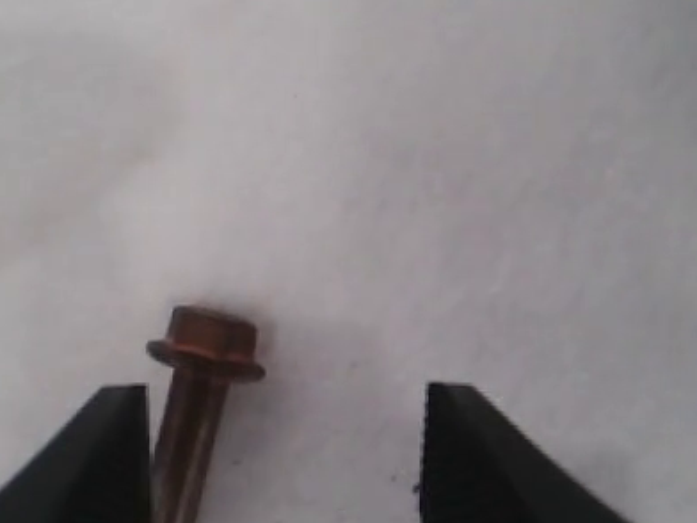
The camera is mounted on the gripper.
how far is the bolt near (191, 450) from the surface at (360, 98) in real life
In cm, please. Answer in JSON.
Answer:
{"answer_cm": 6.9}
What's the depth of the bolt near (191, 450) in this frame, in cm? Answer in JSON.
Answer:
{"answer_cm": 14.8}
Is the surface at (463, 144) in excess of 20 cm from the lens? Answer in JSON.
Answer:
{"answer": false}
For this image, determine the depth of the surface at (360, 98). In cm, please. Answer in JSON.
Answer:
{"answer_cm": 16.0}
